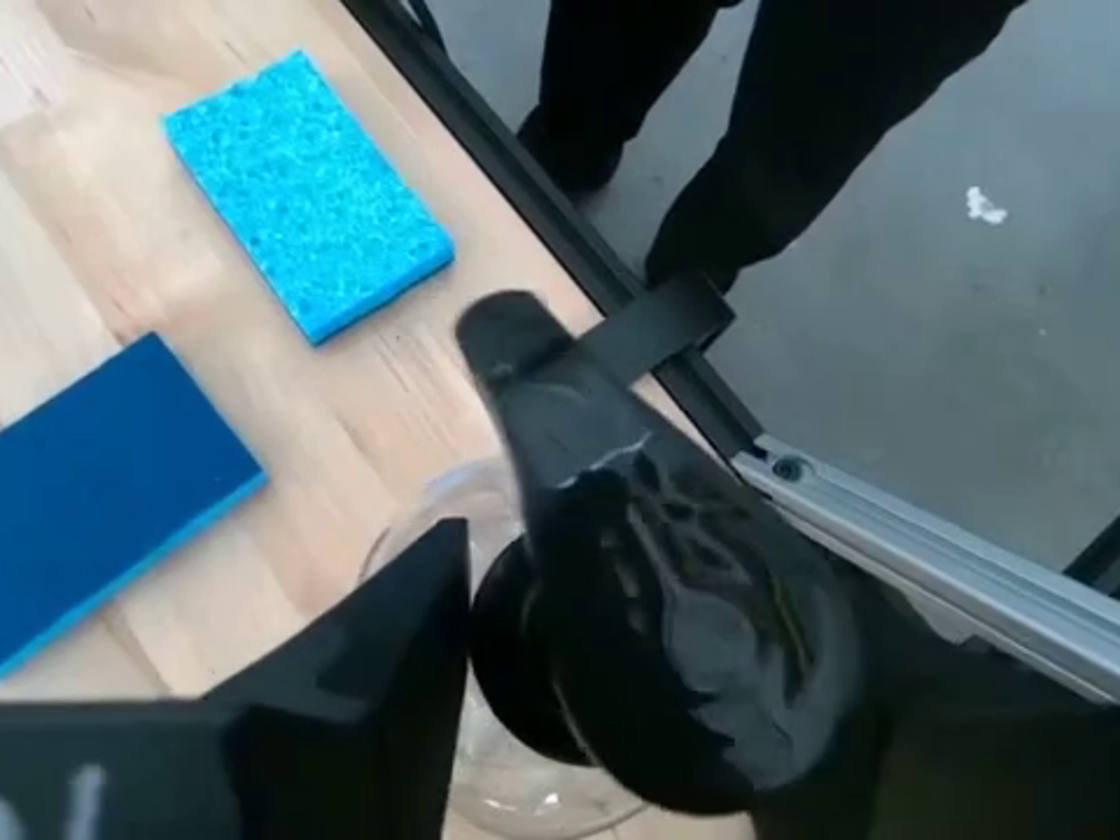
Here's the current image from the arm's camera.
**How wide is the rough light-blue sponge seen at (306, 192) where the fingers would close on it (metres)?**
0.062

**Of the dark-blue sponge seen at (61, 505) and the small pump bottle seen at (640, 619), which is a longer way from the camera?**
dark-blue sponge

